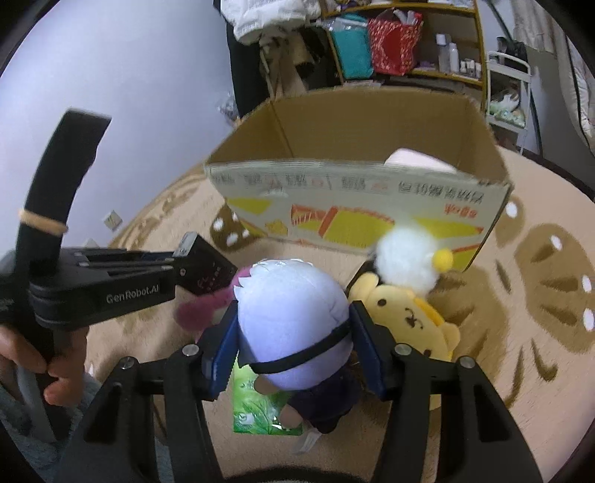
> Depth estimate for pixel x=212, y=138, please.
114.0 cm
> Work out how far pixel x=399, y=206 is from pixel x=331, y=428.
14.7 cm
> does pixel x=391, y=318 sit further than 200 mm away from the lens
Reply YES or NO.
NO
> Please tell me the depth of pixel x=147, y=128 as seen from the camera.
87.0 cm
